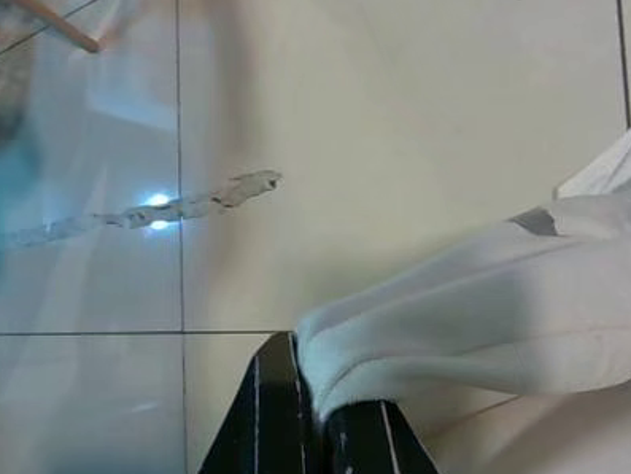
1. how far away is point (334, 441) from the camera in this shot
About 73 millimetres.
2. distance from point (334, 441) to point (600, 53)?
About 710 millimetres.
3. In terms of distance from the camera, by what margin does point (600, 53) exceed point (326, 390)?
About 609 millimetres.
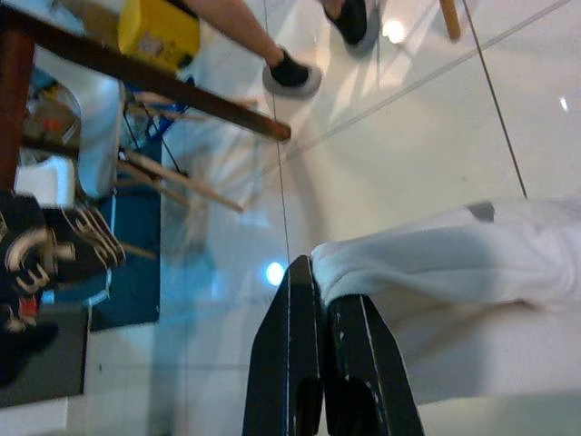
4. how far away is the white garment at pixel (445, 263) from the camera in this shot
About 97 millimetres.
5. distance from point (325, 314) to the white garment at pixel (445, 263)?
About 39 millimetres.
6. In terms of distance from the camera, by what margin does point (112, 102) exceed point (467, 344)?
About 889 millimetres.
